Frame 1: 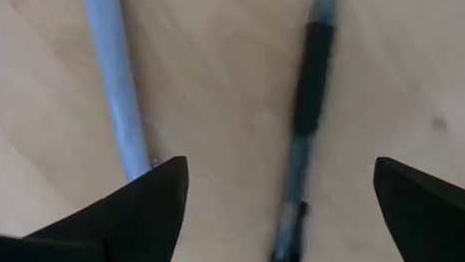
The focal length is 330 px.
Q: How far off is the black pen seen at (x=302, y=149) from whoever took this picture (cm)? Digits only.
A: 12.7
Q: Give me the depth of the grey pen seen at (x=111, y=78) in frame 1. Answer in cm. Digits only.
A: 11.8
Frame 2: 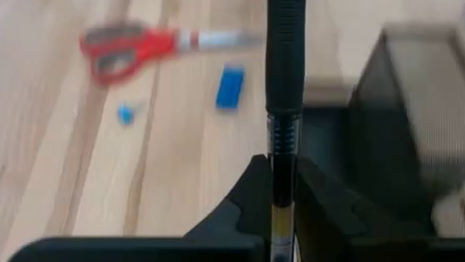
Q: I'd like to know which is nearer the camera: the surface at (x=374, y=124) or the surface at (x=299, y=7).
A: surface at (x=299, y=7)
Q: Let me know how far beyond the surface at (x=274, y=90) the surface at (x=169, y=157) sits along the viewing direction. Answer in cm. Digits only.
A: 18.9
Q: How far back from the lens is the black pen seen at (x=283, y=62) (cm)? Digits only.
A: 8.6
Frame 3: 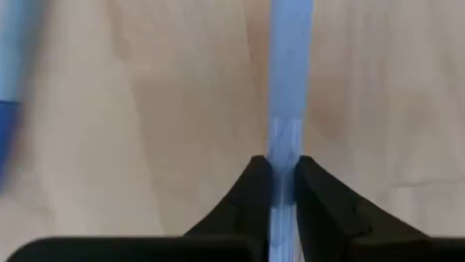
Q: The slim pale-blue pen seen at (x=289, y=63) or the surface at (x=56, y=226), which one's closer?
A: slim pale-blue pen seen at (x=289, y=63)
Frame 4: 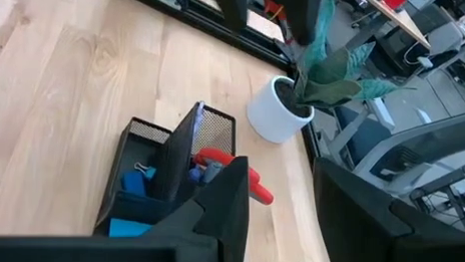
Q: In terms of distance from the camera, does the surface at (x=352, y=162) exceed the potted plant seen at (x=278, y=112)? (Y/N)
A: Y.
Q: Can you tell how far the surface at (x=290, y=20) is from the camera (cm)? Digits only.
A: 18.8
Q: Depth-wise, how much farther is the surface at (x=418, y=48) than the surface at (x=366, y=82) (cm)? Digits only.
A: 240.6
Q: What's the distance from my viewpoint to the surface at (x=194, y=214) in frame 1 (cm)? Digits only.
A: 14.8
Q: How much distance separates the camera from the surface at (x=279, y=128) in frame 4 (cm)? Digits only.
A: 53.2
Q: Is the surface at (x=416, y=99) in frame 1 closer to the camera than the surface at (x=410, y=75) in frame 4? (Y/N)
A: Y.
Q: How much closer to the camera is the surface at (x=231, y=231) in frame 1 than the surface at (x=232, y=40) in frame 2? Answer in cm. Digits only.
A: 19.3
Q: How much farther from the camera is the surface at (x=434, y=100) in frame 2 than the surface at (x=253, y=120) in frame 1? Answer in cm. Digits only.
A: 6.3
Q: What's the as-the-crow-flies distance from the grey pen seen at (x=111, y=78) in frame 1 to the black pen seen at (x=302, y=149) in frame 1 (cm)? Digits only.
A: 7.6
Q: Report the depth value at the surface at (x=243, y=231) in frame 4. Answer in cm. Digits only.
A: 8.8
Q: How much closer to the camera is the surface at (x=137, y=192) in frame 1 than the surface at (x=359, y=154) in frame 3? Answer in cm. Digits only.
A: 4.4
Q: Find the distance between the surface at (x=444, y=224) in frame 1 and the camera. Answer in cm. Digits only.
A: 7.1
